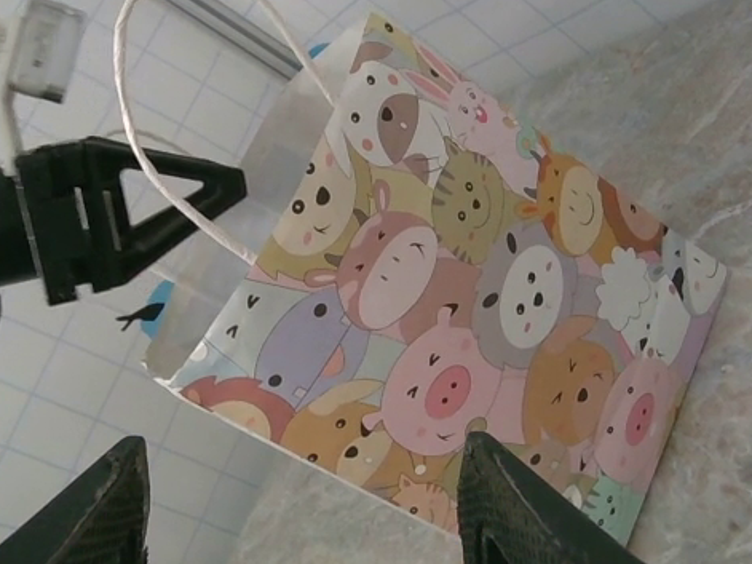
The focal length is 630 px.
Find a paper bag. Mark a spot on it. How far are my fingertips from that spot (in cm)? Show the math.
Where the fingertips would meet: pixel (305, 467), depth ~ 9.5 cm
Paper bag: pixel (454, 282), depth ~ 28.2 cm
Forward = object depth - fingertip depth = 28.2 - 9.5 = 18.7 cm
Right of the fingertips ~ 7.1 cm
Down from the fingertips ~ -1.5 cm
Total distance = sqrt(forward**2 + right**2 + down**2) = sqrt(18.7**2 + 7.1**2 + (-1.5)**2) = 20.1 cm
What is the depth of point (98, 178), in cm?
27.2
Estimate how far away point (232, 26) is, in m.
0.839
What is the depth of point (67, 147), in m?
0.266
